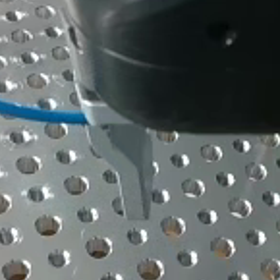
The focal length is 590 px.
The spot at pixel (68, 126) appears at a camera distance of 23.8 cm.
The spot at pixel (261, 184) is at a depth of 22.8 cm.
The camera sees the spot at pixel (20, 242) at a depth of 20.5 cm.
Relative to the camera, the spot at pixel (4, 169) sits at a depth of 22.4 cm.
